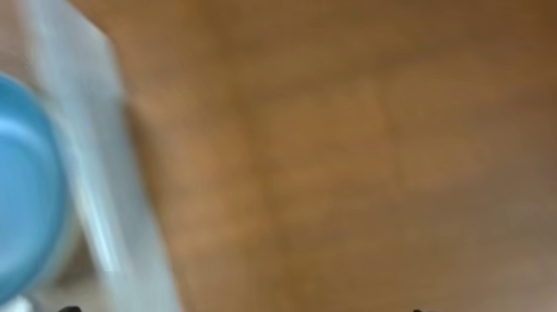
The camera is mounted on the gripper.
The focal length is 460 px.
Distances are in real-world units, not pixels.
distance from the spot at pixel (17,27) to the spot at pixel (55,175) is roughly 12 centimeters
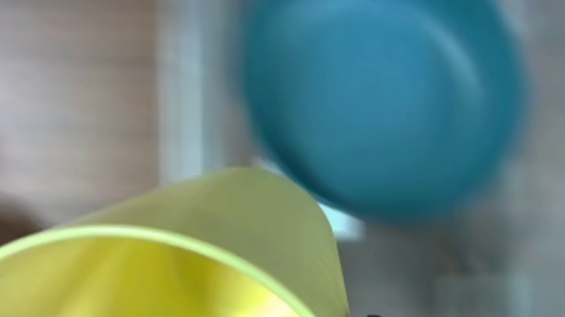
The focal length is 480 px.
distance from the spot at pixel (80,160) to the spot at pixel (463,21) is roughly 30 centimeters
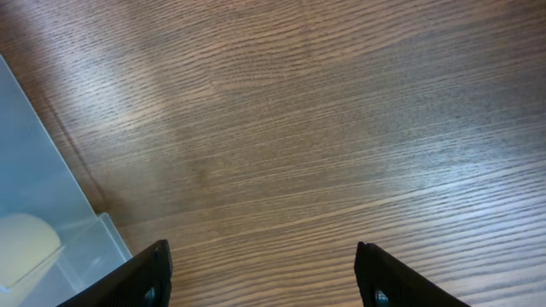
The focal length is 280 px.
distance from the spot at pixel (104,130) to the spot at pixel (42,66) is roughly 6 centimeters
